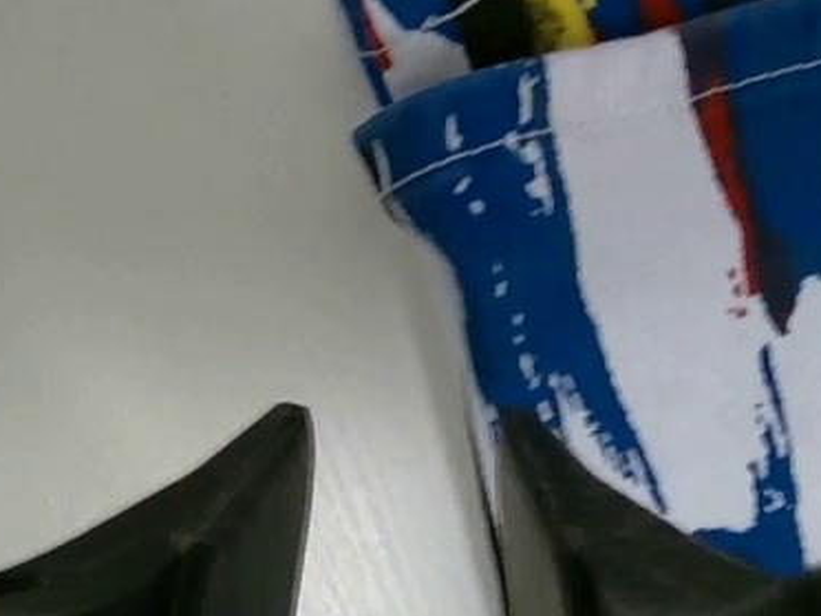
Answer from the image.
Measure how far the cloth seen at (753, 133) is from the gripper's fingertips. approximately 3.7 in
